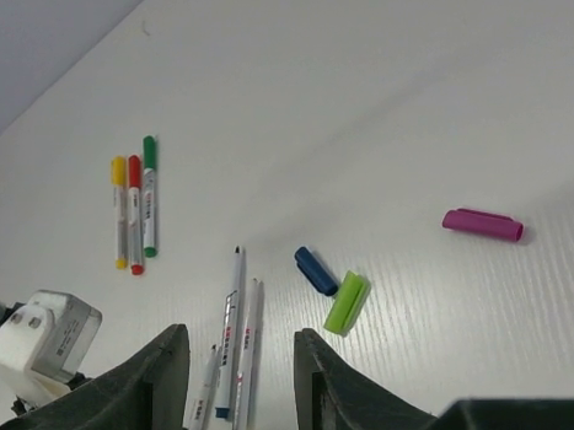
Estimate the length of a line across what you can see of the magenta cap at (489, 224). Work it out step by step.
Real size ≈ 4.4 cm
Opposite edges: (444, 216), (525, 232)
Apparent size = √((525 − 444)² + (232 − 216)²) = 83 px
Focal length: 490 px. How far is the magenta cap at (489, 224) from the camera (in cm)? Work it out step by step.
Depth = focal length × real size ÷ apparent size = 490 × 4.4 ÷ 83 = 26.0 cm
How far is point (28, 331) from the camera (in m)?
0.24
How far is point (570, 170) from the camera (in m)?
0.26
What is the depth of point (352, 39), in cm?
38.0
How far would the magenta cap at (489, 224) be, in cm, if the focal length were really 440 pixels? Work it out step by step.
Depth = focal length × real size ÷ apparent size = 440 × 4.4 ÷ 83 = 23.3 cm
